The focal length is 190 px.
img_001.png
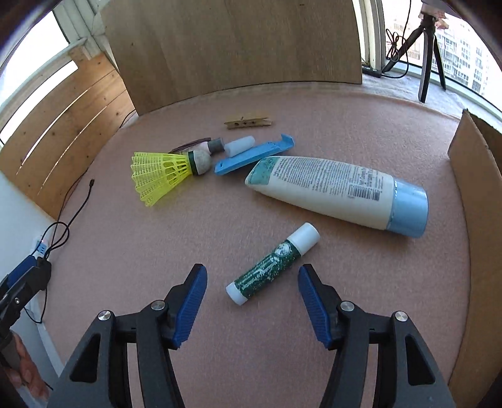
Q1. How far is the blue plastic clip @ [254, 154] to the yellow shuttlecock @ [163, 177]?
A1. 91 millimeters

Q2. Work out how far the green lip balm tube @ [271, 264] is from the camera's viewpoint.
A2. 118 millimeters

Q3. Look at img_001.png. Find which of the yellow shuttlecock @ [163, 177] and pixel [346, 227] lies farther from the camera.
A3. The yellow shuttlecock @ [163, 177]

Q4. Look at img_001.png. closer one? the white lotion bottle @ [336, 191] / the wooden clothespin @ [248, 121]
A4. The white lotion bottle

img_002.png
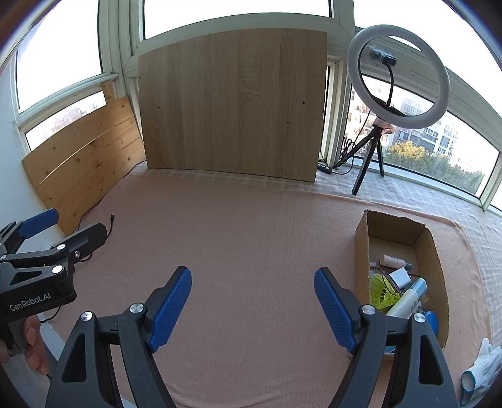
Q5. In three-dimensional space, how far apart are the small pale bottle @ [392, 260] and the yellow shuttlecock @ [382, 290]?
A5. 81 millimeters

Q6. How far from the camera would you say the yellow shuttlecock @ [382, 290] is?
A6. 234 millimeters

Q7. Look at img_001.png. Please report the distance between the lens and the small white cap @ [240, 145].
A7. 186 millimeters

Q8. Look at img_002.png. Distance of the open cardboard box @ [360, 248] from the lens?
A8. 297 millimeters

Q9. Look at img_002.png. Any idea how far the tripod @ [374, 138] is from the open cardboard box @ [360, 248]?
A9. 315 millimeters

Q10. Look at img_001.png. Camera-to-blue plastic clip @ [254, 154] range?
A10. 172 millimeters

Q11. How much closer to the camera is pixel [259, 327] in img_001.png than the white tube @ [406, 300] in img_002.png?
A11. 80 millimeters

